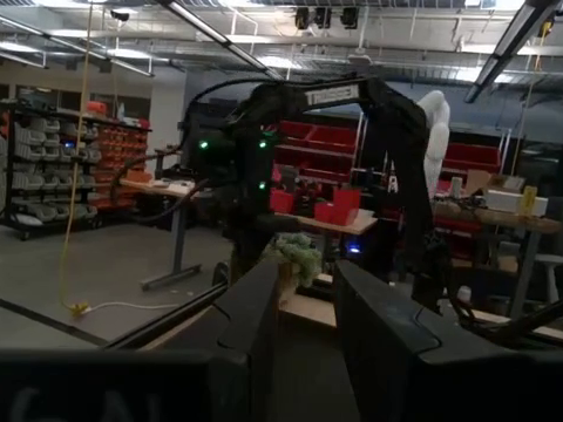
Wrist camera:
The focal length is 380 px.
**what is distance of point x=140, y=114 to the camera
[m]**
5.58 metres.

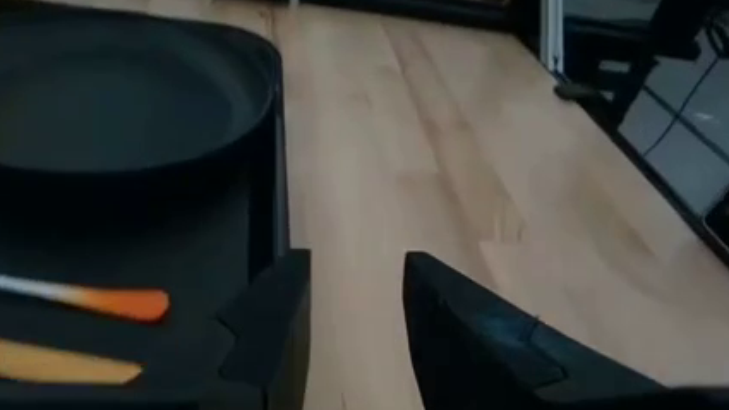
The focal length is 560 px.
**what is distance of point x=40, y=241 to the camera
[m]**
0.29 metres.

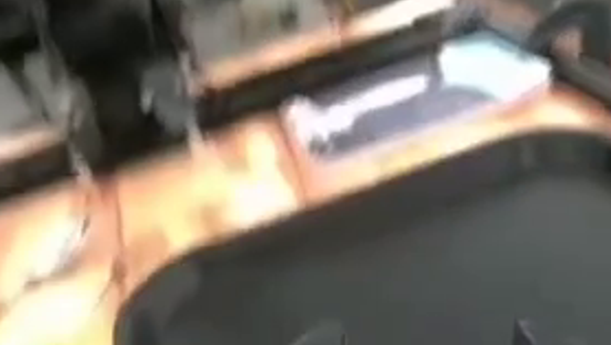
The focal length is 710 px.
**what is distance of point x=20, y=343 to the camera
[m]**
0.49 metres.

